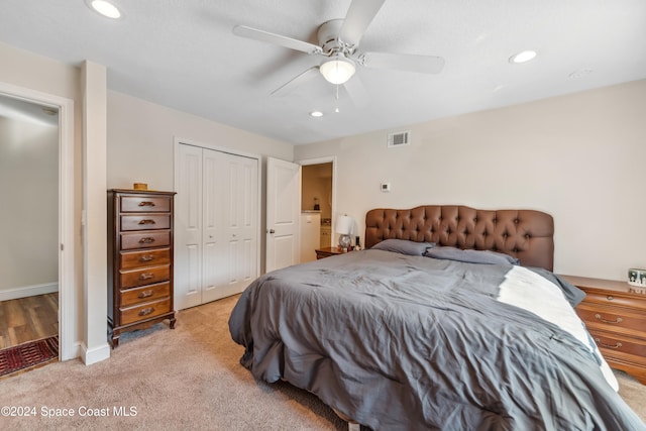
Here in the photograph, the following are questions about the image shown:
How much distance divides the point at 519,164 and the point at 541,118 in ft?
1.55

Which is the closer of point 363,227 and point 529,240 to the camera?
point 529,240

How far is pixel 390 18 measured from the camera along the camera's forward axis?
5.00 ft

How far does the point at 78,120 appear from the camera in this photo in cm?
212

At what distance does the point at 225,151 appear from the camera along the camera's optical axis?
3568 mm

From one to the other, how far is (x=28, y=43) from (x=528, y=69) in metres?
3.75

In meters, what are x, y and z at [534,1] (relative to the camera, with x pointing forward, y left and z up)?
(1.39, -1.14, 1.16)

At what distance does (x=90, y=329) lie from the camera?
6.79 feet

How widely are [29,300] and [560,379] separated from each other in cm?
532

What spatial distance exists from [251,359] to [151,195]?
1.76 metres

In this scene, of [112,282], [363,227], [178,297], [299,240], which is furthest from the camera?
[299,240]

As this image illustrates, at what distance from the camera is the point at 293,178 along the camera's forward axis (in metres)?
4.38

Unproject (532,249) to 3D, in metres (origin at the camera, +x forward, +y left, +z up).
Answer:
(2.56, -2.09, -0.34)

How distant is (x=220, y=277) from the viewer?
11.7 ft

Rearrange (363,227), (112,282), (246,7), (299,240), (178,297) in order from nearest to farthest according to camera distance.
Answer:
(246,7) < (112,282) < (178,297) < (363,227) < (299,240)

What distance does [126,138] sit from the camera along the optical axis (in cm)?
267

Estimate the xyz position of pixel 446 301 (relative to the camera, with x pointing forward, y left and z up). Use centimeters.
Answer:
(143, -69, -48)

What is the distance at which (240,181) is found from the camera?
377cm

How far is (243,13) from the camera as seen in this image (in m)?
1.51

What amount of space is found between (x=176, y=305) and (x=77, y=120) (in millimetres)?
2138

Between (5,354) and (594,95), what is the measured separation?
18.4 feet

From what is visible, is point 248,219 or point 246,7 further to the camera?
point 248,219

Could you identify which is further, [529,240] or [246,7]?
[529,240]
